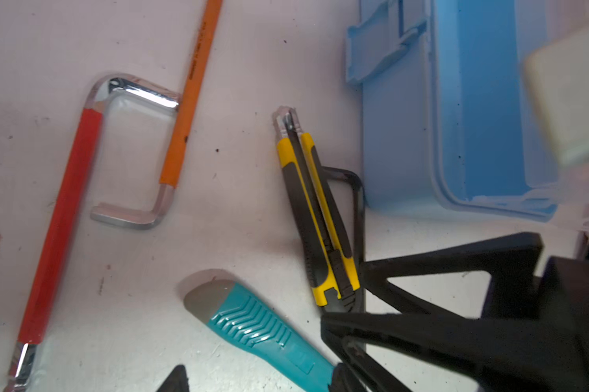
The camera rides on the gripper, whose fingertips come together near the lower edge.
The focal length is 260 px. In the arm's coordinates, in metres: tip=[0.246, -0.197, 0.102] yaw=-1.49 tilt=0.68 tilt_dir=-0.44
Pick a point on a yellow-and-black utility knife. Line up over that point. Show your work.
Yellow-and-black utility knife: pixel (330, 262)
Where the gripper would land: (205, 329)
Offset right in the picture ≈ 0.092 m
Offset up in the picture ≈ 0.040 m
Picture right, in the arm's axes = (cos(yaw), sin(yaw)) = (cos(-1.49), sin(-1.49)) = (0.081, -0.997)
Picture up, in the arm's axes = (-sin(yaw), cos(yaw)) = (0.997, 0.081)
Move = offset right × picture right + offset up × picture up = 0.092 × (0.081, -0.997) + 0.040 × (0.997, 0.081) = (0.047, -0.088) m
Target = tip + move = (0.246, -0.197) + (0.047, -0.088) = (0.293, -0.285) m
Distance to move = √(0.047² + (-0.088)²) = 0.100 m
Lined up before moving (within 0.02 m)? 0.100 ≥ 0.02, so no
